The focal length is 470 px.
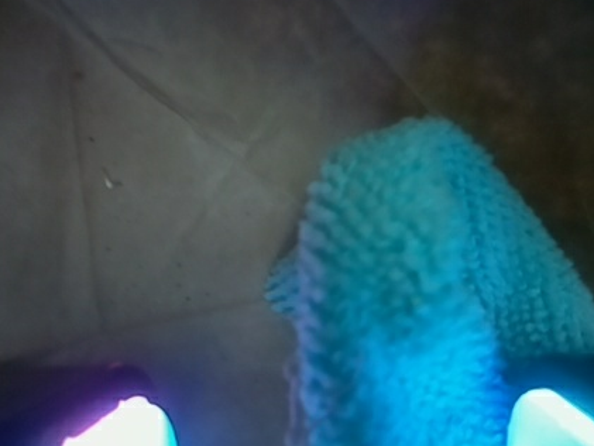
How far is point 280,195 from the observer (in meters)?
0.087

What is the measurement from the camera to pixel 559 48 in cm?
6.0

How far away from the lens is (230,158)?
84 mm

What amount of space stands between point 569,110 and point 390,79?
0.027m

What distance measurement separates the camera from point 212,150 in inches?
3.25

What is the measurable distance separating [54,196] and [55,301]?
0.016 metres

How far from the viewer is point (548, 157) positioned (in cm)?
6.9

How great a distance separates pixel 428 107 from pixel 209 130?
37 mm

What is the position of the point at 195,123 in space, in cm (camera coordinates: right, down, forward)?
(-1.7, -1.7, 8.1)

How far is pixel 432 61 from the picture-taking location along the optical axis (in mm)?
70

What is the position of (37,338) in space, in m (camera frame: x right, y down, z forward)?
(-0.038, 0.017, 0.069)

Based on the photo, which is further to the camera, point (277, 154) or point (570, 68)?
point (277, 154)

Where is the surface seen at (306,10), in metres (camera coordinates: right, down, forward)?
(0.001, -0.033, 0.073)

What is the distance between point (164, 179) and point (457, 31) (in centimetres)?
5.2

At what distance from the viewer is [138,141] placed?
7.9 centimetres

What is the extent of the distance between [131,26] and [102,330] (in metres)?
0.049

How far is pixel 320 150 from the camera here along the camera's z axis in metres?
0.085

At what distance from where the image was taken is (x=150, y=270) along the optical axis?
0.077 meters
